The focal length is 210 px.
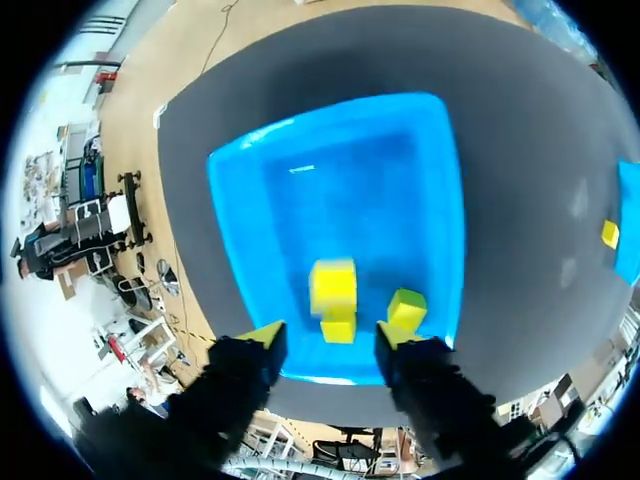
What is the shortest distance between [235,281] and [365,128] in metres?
0.234

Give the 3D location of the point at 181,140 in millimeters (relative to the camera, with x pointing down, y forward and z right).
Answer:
(-143, 210, -204)

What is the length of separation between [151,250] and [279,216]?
1.759 m

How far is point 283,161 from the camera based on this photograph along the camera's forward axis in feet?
0.625

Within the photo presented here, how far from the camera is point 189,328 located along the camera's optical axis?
138.7 centimetres

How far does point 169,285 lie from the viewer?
4.244 ft

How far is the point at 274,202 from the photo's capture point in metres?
0.206

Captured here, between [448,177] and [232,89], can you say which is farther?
[232,89]

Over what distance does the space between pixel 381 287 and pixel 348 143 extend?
14.4 cm

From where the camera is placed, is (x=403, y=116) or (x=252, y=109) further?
(x=252, y=109)

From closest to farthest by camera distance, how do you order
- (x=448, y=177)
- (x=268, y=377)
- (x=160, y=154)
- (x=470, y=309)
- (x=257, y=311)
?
1. (x=268, y=377)
2. (x=448, y=177)
3. (x=257, y=311)
4. (x=470, y=309)
5. (x=160, y=154)

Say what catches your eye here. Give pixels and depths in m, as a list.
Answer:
- bin floor (341, 181): 0.186 m

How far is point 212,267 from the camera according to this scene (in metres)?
0.258

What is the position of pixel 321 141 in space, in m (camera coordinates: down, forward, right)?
(-0.094, 0.176, -0.008)

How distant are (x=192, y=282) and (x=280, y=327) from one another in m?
0.262

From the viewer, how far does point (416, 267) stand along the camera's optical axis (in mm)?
194

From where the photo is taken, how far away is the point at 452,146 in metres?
0.102

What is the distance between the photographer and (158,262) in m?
1.270
